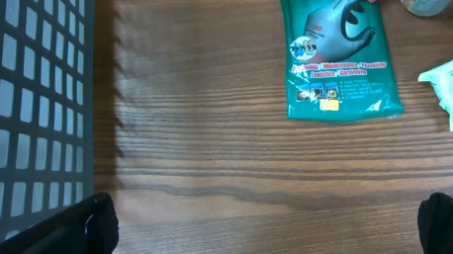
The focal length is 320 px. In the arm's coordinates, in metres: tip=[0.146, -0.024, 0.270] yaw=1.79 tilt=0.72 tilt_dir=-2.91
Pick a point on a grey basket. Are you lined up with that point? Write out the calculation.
Grey basket: at (25, 2)
Spot straight below the gripper: (275, 190)
Error right in the image ≈ -0.208 m
Error up in the image ≈ 0.152 m
Image right, in the arm's axes = (cos(yaw), sin(yaw)) = (cos(1.79), sin(1.79)) = (-0.217, 0.976)
Image up, in the arm's axes = (-sin(yaw), cos(yaw)) = (-0.976, -0.217)
Move = error right × image right + error up × image up = -0.208 × (-0.217, 0.976) + 0.152 × (-0.976, -0.217) = (-0.103, -0.236) m
New position = tip + move = (0.146, -0.024) + (-0.103, -0.236) = (0.043, -0.260) m
Length of the move = √((-0.103)² + (-0.236)²) = 0.257 m
Lined up (within 0.02 m)? 0.257 ≥ 0.02, so no
